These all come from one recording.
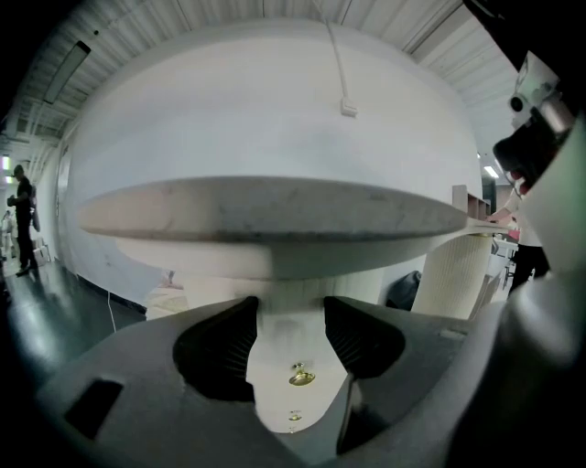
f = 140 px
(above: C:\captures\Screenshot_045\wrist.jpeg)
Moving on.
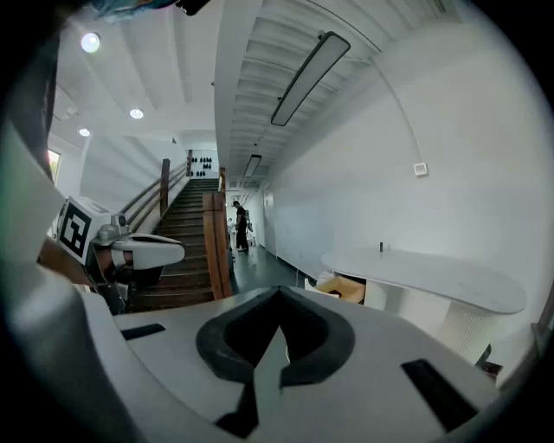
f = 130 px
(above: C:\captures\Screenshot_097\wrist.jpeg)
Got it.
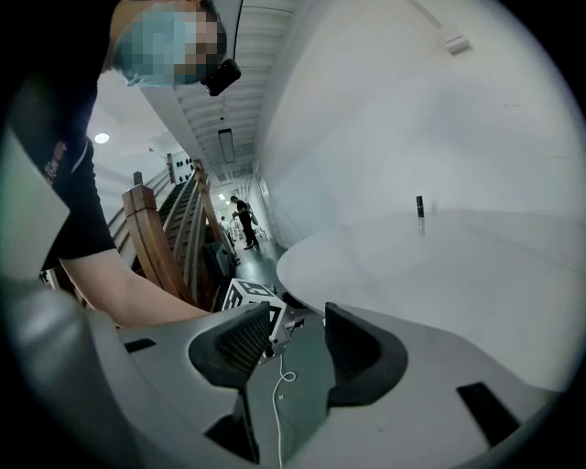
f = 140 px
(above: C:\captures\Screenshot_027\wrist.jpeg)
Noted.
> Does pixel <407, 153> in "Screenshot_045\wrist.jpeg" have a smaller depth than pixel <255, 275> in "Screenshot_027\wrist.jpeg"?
Yes
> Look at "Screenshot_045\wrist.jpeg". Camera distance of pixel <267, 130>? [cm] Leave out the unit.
57.8
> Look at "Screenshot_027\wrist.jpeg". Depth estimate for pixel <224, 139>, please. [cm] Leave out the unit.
182.8
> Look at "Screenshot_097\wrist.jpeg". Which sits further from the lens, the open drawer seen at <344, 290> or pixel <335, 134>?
pixel <335, 134>
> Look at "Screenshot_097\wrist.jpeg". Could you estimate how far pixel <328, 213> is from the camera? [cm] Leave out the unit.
158.0
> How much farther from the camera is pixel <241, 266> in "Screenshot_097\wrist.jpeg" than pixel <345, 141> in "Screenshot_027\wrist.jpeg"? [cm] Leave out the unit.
213.3
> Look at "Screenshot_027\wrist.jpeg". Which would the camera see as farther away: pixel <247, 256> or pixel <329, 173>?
pixel <247, 256>
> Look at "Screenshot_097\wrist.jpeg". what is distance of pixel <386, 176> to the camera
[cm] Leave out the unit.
86.9
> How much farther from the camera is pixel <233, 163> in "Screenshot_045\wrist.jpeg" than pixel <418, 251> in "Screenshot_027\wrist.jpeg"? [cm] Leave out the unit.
36.3
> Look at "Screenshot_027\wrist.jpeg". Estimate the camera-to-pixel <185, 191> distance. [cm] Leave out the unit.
140.2
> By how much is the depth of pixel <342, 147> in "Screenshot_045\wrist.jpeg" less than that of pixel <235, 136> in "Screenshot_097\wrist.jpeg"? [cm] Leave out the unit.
147.5
